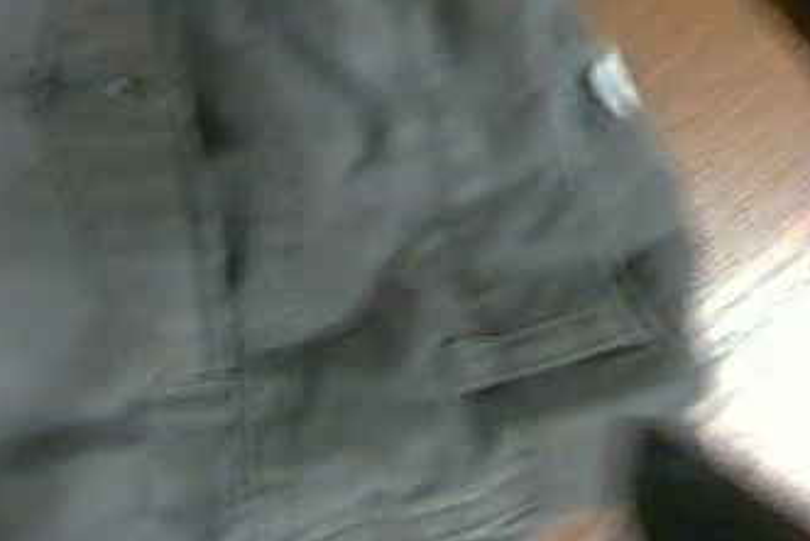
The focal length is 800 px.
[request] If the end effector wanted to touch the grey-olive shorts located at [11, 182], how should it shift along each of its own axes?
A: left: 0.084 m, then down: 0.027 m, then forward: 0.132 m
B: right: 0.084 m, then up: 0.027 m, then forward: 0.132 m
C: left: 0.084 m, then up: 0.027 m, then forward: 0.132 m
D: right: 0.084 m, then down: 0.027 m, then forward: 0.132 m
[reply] A
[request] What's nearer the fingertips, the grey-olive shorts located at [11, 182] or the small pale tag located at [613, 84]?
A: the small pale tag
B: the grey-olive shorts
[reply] B
